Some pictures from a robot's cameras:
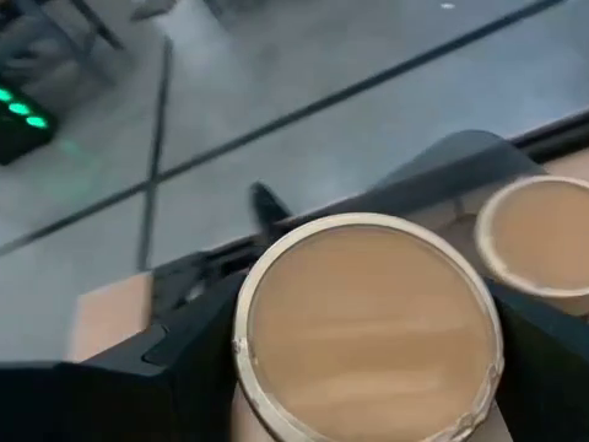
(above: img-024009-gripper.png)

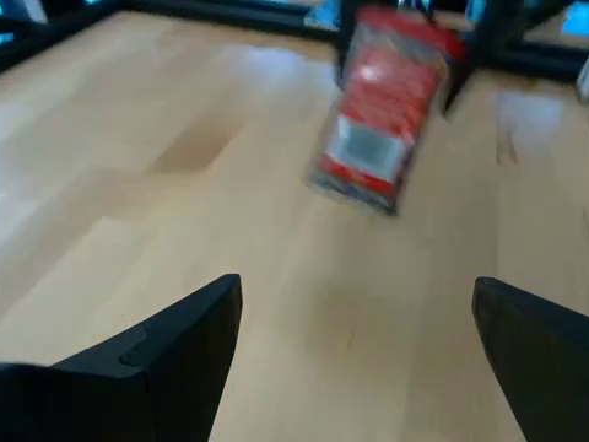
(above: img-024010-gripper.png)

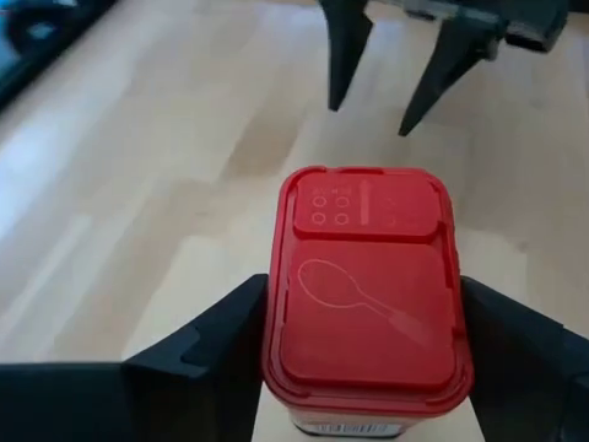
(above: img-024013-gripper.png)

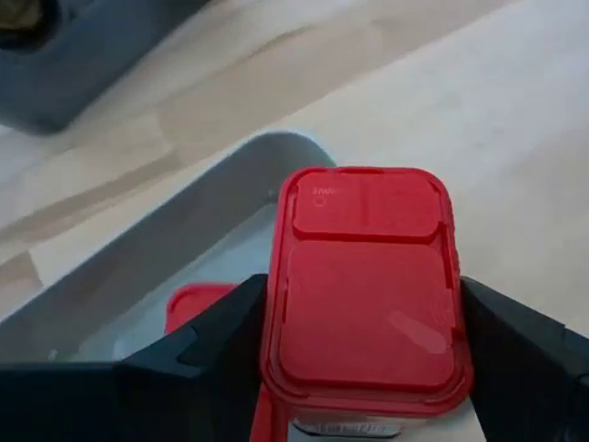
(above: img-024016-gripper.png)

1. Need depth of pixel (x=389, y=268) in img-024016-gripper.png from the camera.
9.4cm.
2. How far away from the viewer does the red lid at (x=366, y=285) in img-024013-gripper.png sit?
9.2cm.
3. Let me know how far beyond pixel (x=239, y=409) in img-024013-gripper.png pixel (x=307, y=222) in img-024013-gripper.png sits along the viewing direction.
2.4cm.
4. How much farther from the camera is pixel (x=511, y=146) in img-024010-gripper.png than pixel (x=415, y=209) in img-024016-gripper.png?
26.3cm.
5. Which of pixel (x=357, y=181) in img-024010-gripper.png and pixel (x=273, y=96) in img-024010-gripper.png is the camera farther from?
Pixel (x=273, y=96) in img-024010-gripper.png.
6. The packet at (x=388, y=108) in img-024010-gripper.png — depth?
16.7cm.
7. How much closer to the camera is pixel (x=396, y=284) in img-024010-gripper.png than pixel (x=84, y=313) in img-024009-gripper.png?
17.9cm.
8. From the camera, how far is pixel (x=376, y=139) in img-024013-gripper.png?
33.1cm.
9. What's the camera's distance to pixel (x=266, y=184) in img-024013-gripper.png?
31.5cm.
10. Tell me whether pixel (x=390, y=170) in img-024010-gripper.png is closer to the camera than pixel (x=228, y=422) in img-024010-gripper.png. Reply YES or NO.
YES.
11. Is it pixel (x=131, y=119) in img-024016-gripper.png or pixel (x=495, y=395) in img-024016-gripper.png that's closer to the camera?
Pixel (x=495, y=395) in img-024016-gripper.png.
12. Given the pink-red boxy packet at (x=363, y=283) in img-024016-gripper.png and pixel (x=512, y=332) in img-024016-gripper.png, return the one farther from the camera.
The pink-red boxy packet at (x=363, y=283) in img-024016-gripper.png.
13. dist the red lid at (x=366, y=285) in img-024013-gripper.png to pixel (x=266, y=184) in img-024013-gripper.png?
23.0cm.
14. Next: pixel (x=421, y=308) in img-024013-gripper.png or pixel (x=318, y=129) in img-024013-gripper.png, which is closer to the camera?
Pixel (x=421, y=308) in img-024013-gripper.png.
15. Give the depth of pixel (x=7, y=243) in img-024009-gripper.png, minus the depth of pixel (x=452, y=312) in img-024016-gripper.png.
241.5cm.
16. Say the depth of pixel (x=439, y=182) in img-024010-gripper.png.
32.8cm.
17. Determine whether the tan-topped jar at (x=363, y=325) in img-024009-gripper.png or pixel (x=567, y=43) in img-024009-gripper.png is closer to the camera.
The tan-topped jar at (x=363, y=325) in img-024009-gripper.png.
